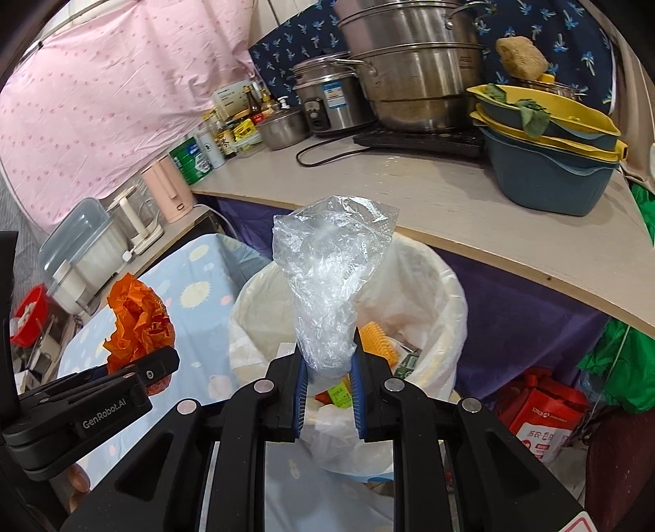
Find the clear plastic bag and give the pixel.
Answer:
[328,278]

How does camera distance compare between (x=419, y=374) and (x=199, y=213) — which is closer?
(x=419, y=374)

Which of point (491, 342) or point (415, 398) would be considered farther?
point (491, 342)

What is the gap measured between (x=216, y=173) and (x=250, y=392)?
100.0cm

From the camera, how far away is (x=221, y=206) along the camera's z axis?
927 millimetres

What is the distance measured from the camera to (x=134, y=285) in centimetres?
12.8

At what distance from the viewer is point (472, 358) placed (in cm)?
51.6

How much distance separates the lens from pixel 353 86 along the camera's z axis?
0.549 meters

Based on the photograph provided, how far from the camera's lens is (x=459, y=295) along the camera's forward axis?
0.215m

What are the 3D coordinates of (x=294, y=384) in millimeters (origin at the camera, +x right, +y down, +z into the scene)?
(-12, 37, 81)

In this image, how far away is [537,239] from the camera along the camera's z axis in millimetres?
214

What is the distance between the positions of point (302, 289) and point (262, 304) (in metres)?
0.223

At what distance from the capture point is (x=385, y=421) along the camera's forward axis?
65mm

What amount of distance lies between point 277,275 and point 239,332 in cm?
10.8

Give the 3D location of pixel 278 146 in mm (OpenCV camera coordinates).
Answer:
(-170, -433, 763)

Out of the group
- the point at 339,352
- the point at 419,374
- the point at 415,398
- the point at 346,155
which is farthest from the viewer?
the point at 346,155

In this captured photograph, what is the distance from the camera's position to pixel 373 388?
79 mm

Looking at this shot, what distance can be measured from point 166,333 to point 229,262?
1.192ft
